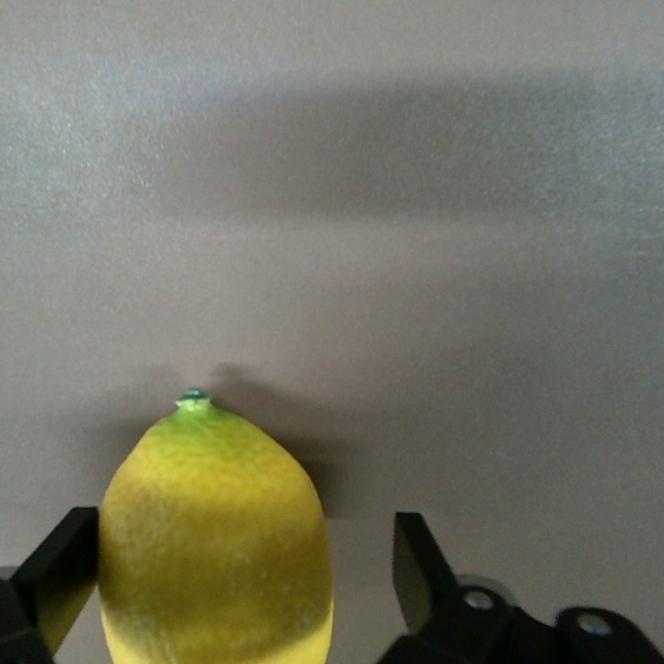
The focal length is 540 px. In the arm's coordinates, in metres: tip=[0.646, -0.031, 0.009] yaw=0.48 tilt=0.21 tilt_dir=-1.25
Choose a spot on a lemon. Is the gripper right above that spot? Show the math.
Lemon: at (216, 567)
Going straight down, the gripper lands at: (250, 521)
Error right in the image ≈ -0.002 m
Error up in the image ≈ 0.025 m (measured parallel to the ground, though from here the point appears below the landing spot)
Image right, in the arm's axes = (cos(yaw), sin(yaw)) = (cos(0.48), sin(0.48)) = (0.887, 0.462)
Image up, in the arm's axes = (-sin(yaw), cos(yaw)) = (-0.462, 0.887)
Move = error right × image right + error up × image up = -0.002 × (0.887, 0.462) + 0.025 × (-0.462, 0.887) = (-0.013, 0.021) m
Goal = tip + move = (0.646, -0.031) + (-0.013, 0.021) = (0.633, -0.010) m
Length of the move = √((-0.013)² + 0.021²) = 0.025 m
Lined up (within 0.02 m)? 0.025 ≥ 0.02, so no
